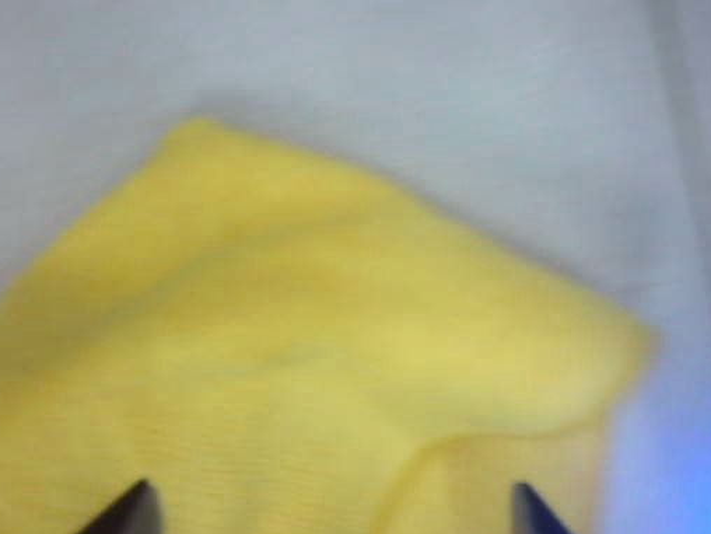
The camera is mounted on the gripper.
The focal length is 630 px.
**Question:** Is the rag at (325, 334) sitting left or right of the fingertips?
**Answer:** left

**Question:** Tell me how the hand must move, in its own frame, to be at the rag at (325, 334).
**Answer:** 0.012 m left, 0.041 m down, 0.090 m forward

